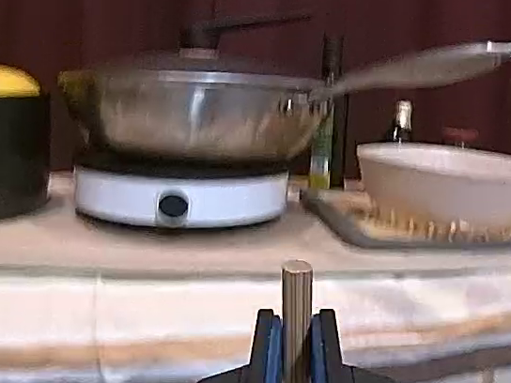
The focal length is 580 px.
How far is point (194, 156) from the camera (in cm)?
57.1
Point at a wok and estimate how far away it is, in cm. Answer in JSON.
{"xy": [199, 106], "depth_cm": 54.1}
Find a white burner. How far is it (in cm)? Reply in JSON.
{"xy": [136, 200], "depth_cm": 56.2}
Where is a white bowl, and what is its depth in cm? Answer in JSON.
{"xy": [434, 183], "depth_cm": 59.0}
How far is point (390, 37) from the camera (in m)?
1.02
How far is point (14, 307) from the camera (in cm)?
46.0
